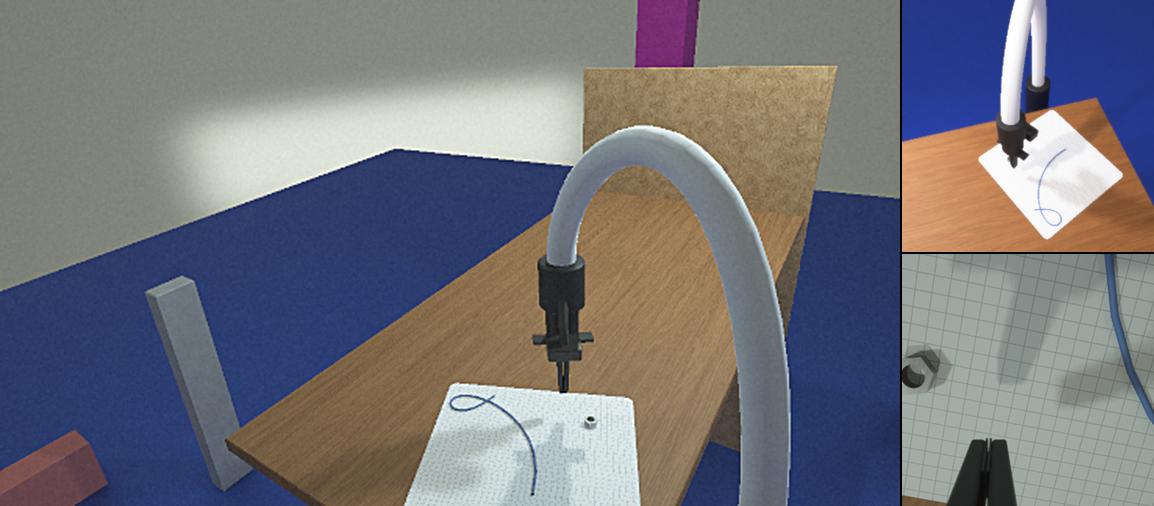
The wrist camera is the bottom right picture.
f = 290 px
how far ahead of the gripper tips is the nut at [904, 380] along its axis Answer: 4.4 centimeters.
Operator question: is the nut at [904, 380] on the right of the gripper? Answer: Nope.
